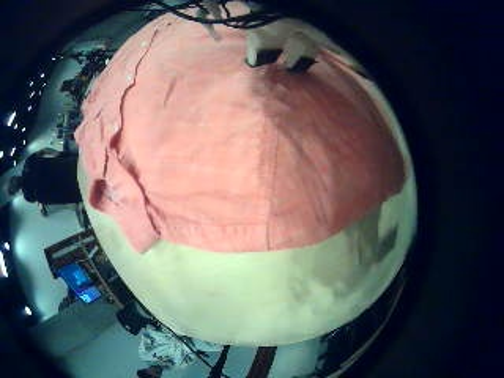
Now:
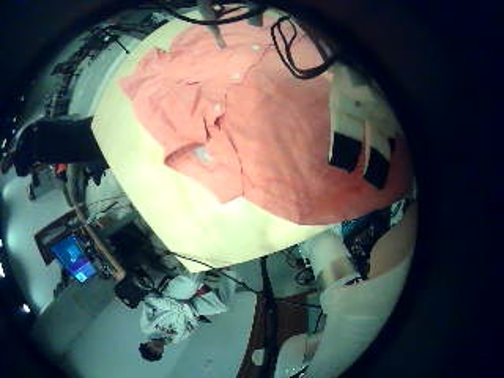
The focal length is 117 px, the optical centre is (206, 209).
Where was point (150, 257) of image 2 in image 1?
hidden
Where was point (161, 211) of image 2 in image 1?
[130, 284]
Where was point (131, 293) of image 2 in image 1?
[132, 321]
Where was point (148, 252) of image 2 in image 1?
hidden
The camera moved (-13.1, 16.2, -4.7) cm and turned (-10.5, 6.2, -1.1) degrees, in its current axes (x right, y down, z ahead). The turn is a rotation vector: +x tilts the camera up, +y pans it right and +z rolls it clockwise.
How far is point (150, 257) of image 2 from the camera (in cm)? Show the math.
Match in image 1: hidden, so can't triangulate
Depth ≈ 187.9 cm
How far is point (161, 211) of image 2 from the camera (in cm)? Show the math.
Match in image 1: (130, 284)
Lens distortion: too large to triangulate
Depth ≈ 33.5 cm
